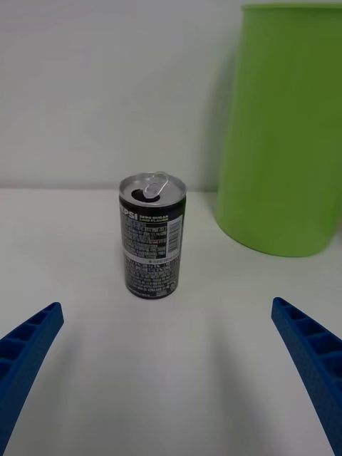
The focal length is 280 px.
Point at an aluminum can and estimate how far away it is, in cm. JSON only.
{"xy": [151, 234], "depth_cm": 21.1}
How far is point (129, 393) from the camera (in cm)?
18.6
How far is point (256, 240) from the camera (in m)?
0.318
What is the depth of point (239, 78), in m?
0.266
